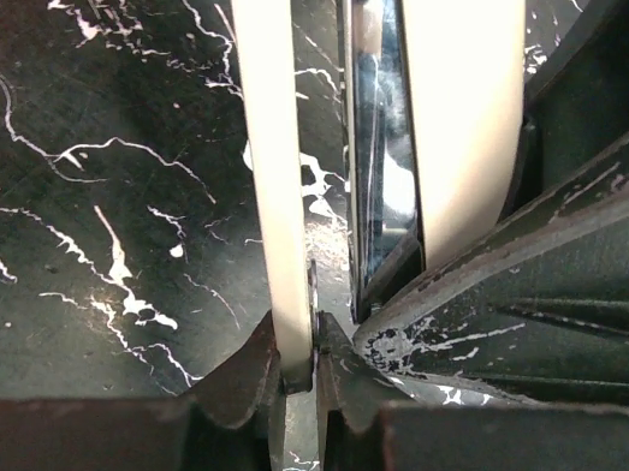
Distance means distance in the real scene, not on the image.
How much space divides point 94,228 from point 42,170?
0.03 meters

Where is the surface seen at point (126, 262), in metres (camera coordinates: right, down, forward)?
(-0.083, 0.012, 0.206)

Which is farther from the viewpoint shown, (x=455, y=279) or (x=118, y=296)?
(x=118, y=296)

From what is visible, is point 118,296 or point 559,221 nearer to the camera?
point 559,221

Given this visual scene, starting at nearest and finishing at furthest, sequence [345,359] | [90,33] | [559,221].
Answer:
[559,221]
[345,359]
[90,33]

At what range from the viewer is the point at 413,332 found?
4.03 inches

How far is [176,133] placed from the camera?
0.676 feet

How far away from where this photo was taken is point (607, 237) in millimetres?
74

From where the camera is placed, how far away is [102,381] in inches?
8.18

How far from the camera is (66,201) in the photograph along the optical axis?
0.642 feet

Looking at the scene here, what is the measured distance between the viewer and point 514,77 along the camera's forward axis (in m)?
0.09

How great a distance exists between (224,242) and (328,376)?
135 millimetres

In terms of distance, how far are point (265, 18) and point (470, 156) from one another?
0.170 ft

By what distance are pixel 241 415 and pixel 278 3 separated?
62 mm

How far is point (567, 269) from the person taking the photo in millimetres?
81

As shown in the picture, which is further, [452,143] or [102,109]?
[102,109]

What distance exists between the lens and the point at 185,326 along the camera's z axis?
8.52 inches

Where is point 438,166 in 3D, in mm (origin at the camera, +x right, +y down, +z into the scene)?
(26, -15, 101)

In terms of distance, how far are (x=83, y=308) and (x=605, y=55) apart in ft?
0.67

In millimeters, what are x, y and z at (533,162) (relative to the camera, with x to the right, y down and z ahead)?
(53, -18, 115)

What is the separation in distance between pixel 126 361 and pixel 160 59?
0.13m

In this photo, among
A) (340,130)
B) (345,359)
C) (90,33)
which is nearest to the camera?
(345,359)

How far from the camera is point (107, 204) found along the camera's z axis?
20.1cm
